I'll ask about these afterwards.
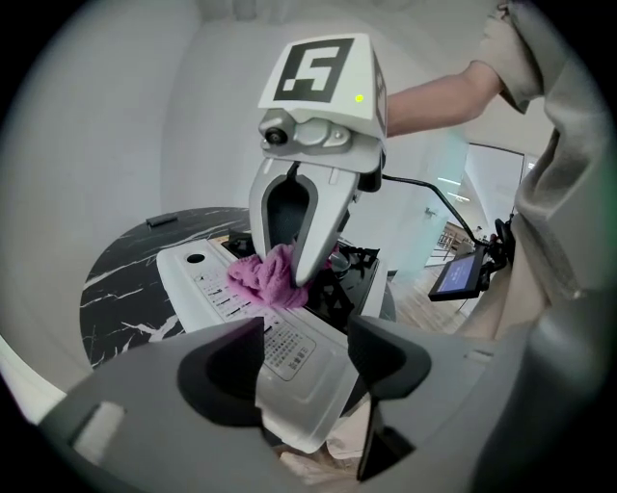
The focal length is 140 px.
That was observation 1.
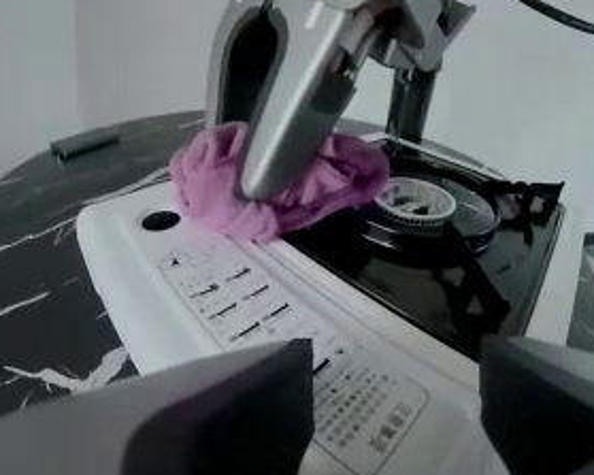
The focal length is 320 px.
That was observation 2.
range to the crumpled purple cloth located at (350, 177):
0.195 meters
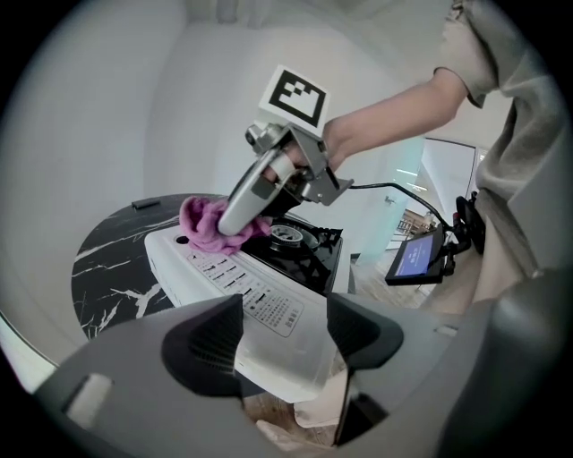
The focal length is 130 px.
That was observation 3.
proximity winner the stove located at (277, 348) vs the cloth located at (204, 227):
the stove
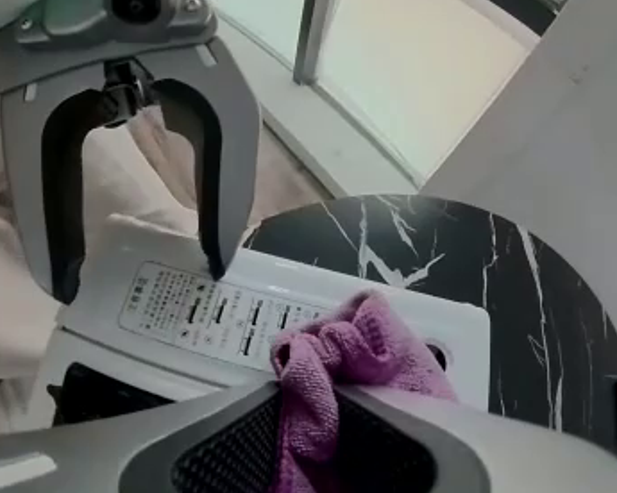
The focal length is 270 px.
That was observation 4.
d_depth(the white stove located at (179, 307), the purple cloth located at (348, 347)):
0.022 meters
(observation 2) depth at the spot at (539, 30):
0.811 meters
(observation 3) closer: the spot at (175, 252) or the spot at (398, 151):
the spot at (175, 252)
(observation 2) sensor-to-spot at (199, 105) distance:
0.967 meters
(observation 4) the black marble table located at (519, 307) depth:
0.265 meters
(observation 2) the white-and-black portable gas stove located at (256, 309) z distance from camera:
0.144 meters
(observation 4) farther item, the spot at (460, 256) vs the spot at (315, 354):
the spot at (460, 256)
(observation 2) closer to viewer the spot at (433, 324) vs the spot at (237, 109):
the spot at (433, 324)
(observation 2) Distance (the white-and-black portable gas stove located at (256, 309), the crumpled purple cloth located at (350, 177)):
0.098 meters
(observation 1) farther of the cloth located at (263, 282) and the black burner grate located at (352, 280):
the black burner grate
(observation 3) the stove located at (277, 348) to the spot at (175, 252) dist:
0.146 meters
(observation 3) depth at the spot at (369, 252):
2.034 meters
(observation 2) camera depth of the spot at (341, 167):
0.190 meters
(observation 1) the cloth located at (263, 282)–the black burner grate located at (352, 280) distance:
0.131 meters
